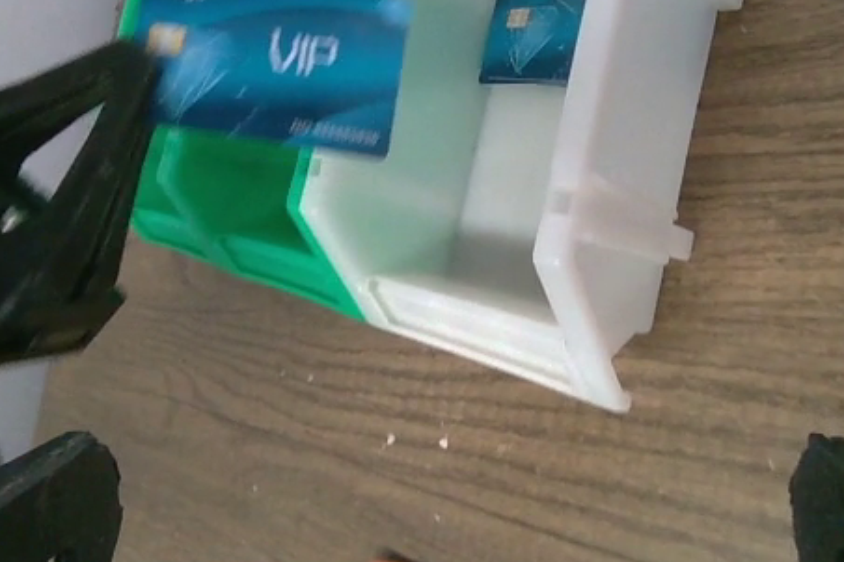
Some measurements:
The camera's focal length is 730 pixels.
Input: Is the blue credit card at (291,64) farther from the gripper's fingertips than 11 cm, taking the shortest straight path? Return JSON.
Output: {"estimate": true}
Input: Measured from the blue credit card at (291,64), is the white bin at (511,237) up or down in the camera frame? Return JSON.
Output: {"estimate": "down"}
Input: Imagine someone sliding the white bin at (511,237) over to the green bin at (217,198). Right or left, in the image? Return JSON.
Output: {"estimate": "left"}
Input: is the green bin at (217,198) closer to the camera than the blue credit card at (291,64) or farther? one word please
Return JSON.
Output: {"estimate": "farther"}
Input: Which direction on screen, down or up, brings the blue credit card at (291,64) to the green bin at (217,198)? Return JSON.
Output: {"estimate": "down"}
